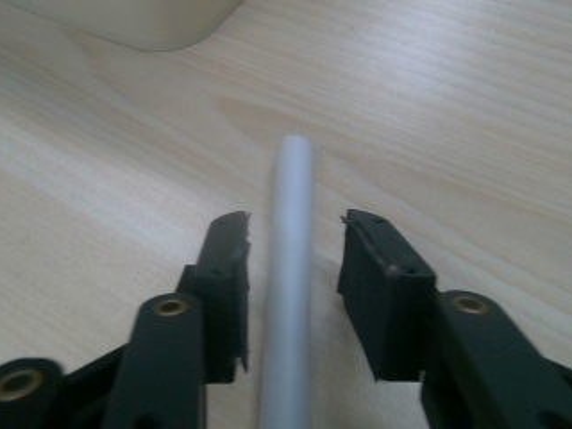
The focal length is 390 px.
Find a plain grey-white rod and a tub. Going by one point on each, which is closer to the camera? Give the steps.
Plain grey-white rod: at (288, 249), depth ≈ 12.2 cm
Tub: at (151, 22), depth ≈ 15.6 cm
Comparison: 12.2 < 15.6
Closer: plain grey-white rod
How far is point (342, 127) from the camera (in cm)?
14.8
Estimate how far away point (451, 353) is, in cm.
6.1
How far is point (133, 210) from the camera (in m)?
0.13
